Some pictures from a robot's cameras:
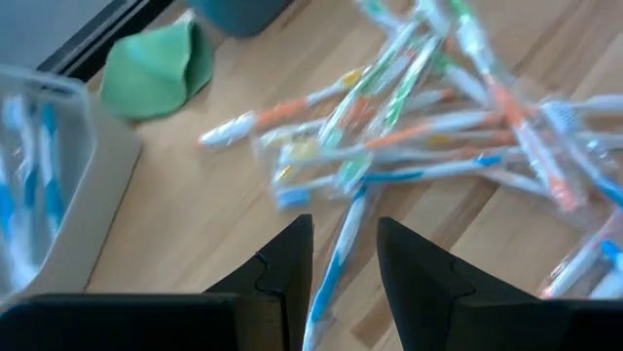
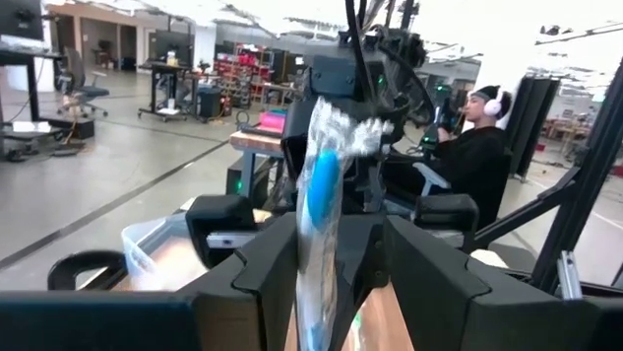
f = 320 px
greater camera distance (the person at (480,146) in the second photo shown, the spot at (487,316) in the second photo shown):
The person at (480,146) in the second photo shown.
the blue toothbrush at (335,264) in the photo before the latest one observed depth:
26 cm.
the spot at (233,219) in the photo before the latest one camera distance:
29 cm.
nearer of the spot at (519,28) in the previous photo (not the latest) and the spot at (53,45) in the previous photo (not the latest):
The spot at (519,28) in the previous photo (not the latest).
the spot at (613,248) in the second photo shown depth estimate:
311 cm.
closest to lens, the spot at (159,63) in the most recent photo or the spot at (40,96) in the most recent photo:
The spot at (40,96) in the most recent photo.
